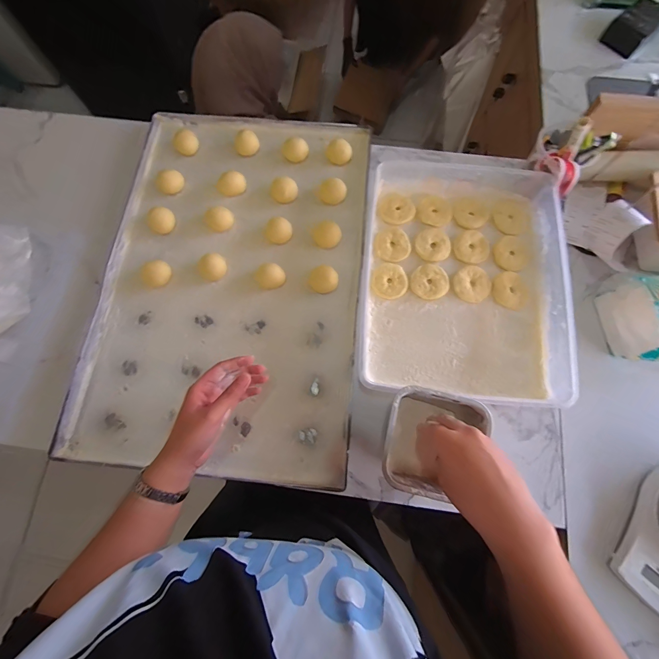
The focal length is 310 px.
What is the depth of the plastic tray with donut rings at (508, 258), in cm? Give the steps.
Endpoints: (476, 164), (478, 400)
Physical size ≈ 36.7 cm
Size in pixels = √((478 − 476)² + (400 − 164)²) = 236 px
Depth = focal length × physical size ÷ size in pixels = 310 × 36.7 ÷ 236 = 48.2 cm
